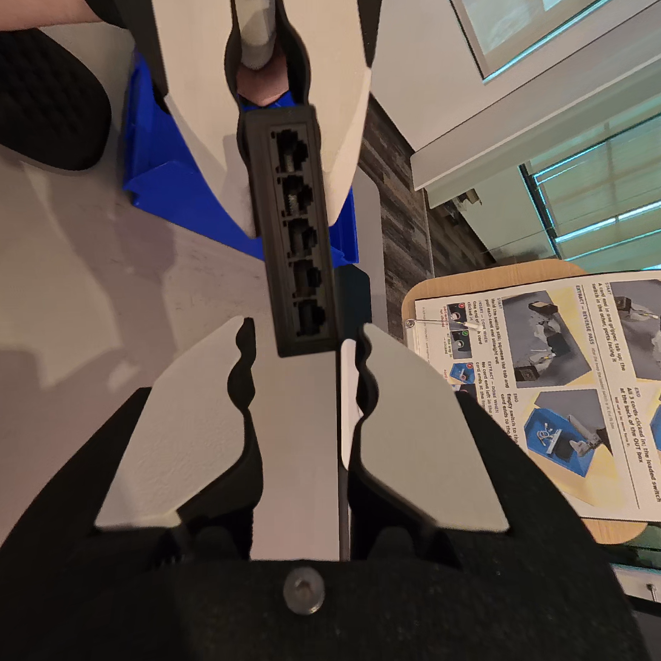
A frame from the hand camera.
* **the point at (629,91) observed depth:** 280.9 cm.
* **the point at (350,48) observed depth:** 13.1 cm.
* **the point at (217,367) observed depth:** 9.6 cm.
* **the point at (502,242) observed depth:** 491.0 cm.
